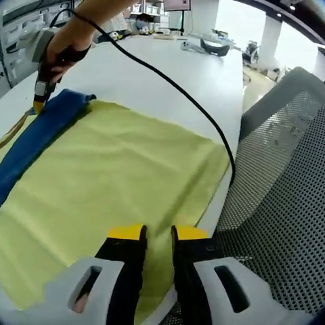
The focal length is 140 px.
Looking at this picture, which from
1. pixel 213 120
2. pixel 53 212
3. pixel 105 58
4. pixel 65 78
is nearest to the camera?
pixel 53 212

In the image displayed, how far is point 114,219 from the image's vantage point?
121 millimetres

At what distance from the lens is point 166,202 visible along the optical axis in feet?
0.439

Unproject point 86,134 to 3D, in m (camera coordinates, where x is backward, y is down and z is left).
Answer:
(-0.180, -0.040, 0.107)

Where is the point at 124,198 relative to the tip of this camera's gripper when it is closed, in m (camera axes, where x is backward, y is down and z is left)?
(-0.009, -0.015, 0.030)

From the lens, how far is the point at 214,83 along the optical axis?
0.317m

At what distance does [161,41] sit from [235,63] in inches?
22.26

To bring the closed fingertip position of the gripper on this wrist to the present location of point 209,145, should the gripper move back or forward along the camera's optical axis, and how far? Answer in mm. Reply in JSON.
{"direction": "forward", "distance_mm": 53}

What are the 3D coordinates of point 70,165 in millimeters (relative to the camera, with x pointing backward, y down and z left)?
(-149, 4, 111)

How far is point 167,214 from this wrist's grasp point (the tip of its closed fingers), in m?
0.013

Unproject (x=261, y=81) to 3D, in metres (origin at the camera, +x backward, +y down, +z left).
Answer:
(-2.813, -2.228, -2.761)

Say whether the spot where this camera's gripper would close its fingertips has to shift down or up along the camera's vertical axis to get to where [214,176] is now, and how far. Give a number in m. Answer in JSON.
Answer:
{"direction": "up", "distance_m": 0.035}

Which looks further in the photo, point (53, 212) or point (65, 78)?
point (65, 78)

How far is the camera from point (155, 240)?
4.40 inches

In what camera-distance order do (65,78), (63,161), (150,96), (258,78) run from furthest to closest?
(258,78) → (65,78) → (150,96) → (63,161)

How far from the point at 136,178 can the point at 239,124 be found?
0.644ft

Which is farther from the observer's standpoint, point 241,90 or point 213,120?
point 241,90

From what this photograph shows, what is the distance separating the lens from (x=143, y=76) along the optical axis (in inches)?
12.12

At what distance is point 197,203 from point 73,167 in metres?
0.145

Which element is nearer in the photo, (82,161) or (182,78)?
(82,161)

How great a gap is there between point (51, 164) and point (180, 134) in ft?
0.585

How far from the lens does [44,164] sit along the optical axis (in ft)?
0.476

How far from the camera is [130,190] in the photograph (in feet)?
0.455

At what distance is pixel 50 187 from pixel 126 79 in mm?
283

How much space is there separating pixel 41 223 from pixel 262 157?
301mm

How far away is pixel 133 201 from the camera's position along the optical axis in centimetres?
13.2

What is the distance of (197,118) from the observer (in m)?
0.217
